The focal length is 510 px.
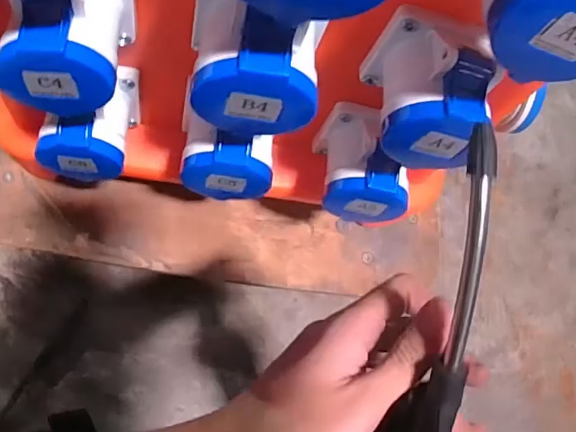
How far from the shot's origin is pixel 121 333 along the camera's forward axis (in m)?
0.575

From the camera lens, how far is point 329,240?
531 mm

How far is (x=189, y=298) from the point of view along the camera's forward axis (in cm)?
60.5

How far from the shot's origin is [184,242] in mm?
494

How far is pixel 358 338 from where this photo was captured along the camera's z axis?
22.0 cm
